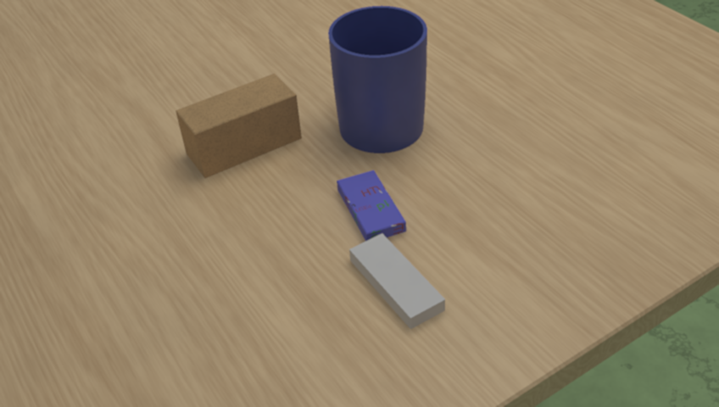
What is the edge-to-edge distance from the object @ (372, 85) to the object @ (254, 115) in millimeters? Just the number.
32
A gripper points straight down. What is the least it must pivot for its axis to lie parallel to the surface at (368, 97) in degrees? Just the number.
1
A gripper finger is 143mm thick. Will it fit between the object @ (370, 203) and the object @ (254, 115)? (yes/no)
No.
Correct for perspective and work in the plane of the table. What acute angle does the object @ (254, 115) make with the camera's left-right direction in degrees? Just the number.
32
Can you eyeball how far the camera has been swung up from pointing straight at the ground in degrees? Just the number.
47
